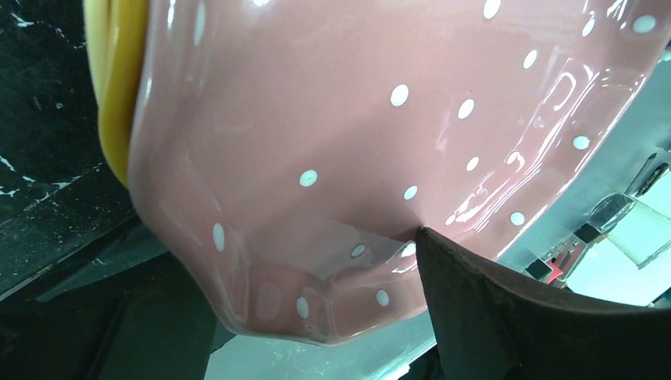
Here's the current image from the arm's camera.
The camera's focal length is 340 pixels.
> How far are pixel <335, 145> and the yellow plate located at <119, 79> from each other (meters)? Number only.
0.057
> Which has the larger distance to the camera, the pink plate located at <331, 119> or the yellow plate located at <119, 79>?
pink plate
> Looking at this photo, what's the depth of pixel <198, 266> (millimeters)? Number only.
79
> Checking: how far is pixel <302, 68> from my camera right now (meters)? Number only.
0.079
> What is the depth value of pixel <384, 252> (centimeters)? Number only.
14.0
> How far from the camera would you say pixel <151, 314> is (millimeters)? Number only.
82
